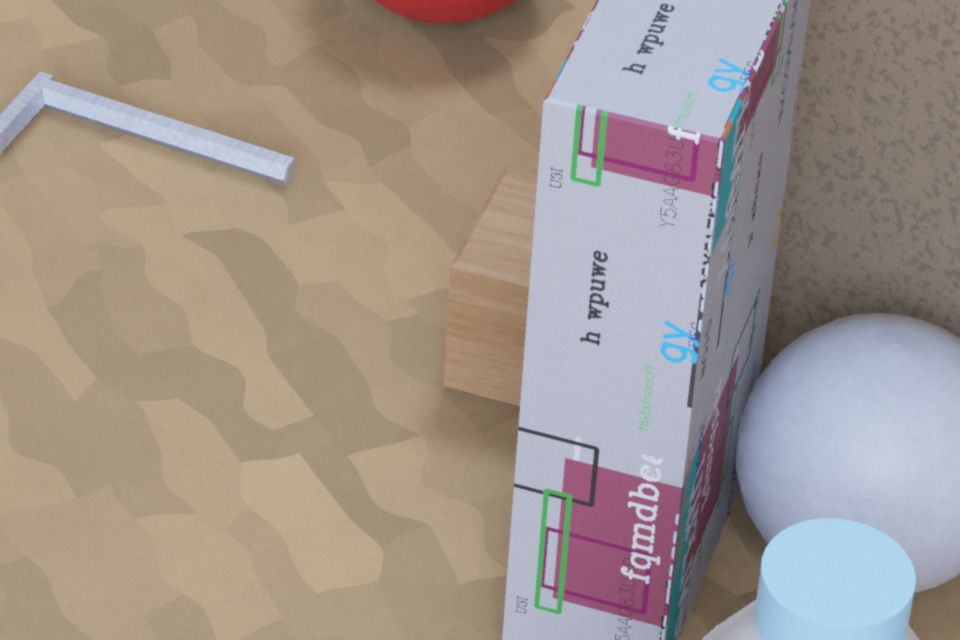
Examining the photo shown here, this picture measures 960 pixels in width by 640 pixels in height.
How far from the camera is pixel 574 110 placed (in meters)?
0.73

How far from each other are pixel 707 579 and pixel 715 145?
0.17 m

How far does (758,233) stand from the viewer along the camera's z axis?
2.650 ft

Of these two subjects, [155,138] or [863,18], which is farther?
[155,138]

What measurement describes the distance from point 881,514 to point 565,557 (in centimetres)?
7.2

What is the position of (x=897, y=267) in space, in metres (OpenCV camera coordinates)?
(0.100, -0.013, 0.864)

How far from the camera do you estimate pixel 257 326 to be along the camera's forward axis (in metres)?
0.92

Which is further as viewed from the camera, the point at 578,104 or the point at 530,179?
the point at 530,179

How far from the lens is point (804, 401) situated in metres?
0.82

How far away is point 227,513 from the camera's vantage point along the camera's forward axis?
87.0cm

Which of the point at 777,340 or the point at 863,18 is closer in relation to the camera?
the point at 863,18

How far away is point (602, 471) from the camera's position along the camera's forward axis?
793 mm

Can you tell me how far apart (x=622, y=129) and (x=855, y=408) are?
0.387ft

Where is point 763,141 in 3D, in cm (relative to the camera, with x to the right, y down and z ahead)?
(6.1, -3.9, 78.0)

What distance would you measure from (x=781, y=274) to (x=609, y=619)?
0.378ft

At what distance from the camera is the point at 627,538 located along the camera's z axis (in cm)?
80.4

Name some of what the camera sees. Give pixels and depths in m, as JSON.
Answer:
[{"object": "ball", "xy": [860, 436], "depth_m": 0.816}]

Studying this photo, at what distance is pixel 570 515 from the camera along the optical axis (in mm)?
805
